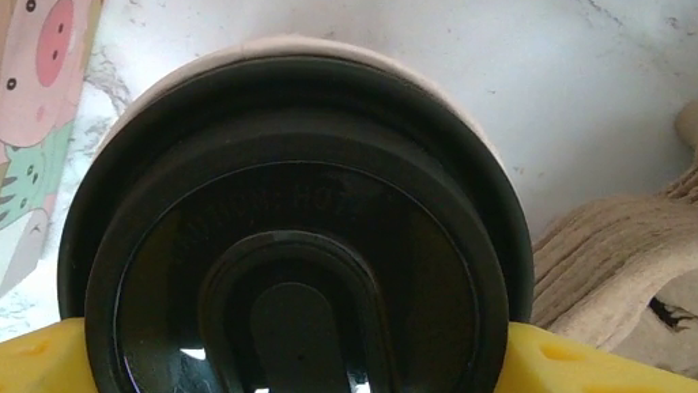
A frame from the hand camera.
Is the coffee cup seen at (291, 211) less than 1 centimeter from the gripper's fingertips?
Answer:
no
